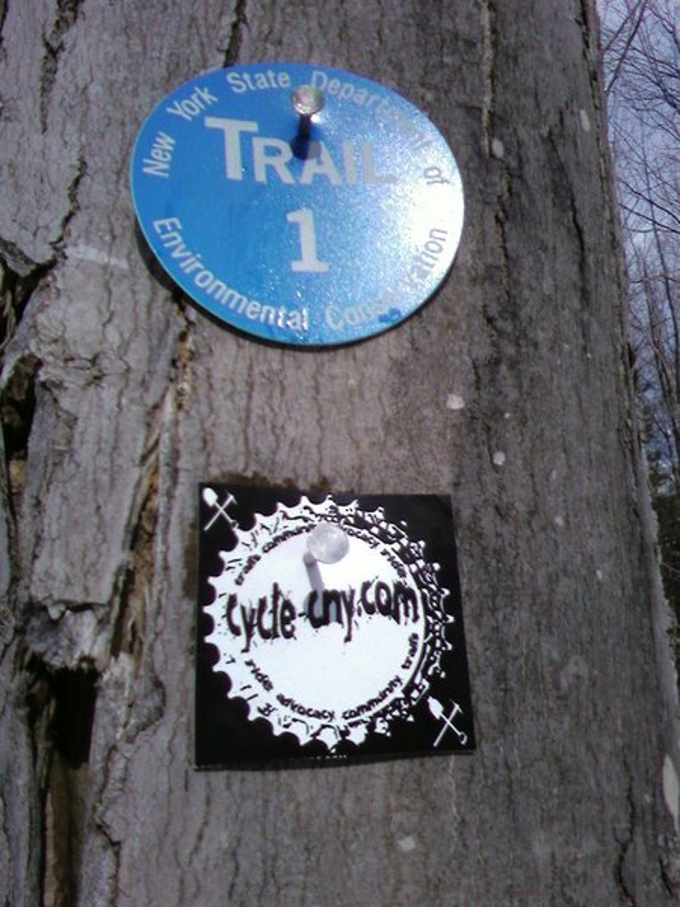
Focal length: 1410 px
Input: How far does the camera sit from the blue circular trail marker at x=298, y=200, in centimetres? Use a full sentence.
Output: The distance from the camera to the blue circular trail marker at x=298, y=200 is 43.0 cm.
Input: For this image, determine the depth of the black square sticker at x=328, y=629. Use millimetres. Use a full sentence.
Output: The black square sticker at x=328, y=629 is at a depth of 395 mm.
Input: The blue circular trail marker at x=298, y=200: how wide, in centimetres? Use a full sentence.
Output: Side to side, the width of the blue circular trail marker at x=298, y=200 is about 10.3 cm.
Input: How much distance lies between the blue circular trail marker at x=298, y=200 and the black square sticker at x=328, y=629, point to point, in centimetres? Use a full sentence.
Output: Measured in 3D, the distance from the blue circular trail marker at x=298, y=200 to the black square sticker at x=328, y=629 is 13.2 cm.
